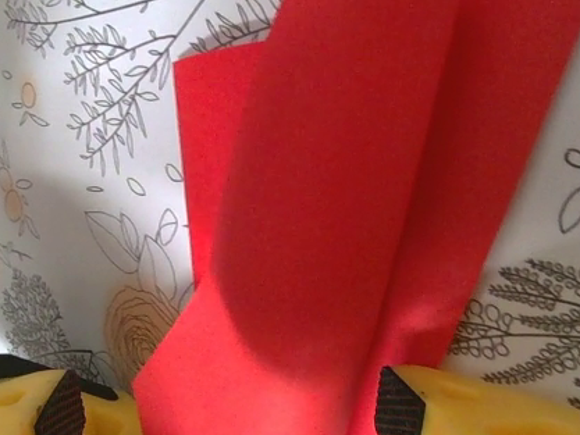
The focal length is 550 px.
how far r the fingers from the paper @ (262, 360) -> approximately 0.8 centimetres
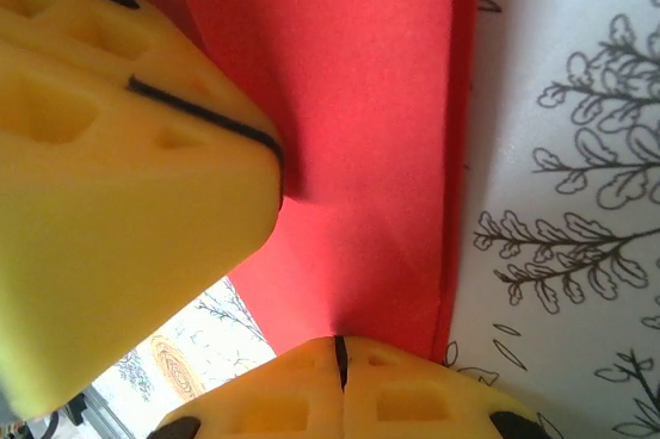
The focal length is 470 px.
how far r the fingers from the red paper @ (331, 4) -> approximately 6.7 centimetres
